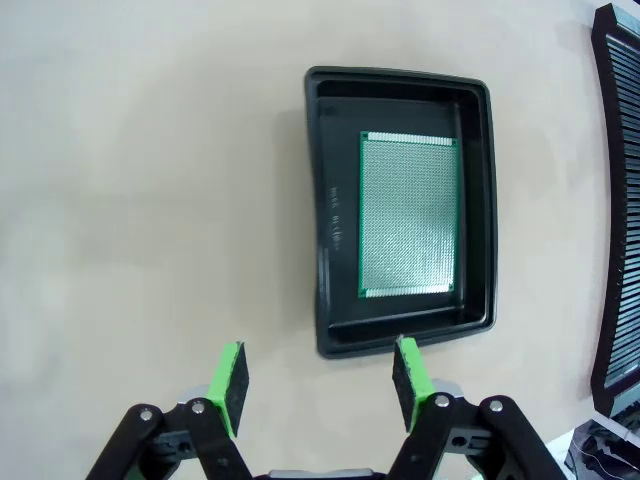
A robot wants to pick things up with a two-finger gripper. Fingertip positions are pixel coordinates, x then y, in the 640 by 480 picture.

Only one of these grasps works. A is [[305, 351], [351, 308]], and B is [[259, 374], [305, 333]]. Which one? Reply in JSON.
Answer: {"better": "A", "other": "finger_hits_object"}

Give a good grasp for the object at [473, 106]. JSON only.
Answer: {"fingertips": [[272, 202], [353, 209]]}

